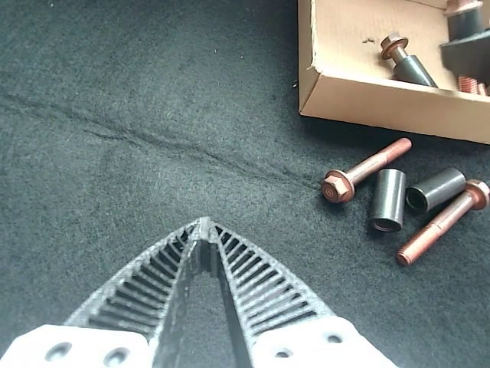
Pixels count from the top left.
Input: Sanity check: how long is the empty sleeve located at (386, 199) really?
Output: End to end, the empty sleeve located at (386, 199) spans about 4.0 cm.
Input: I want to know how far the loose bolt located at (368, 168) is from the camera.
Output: From where the picture was taken, the loose bolt located at (368, 168) is about 21.9 cm away.
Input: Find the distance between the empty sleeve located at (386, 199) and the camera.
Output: From the viewpoint of this photo, the empty sleeve located at (386, 199) is 20.9 cm away.
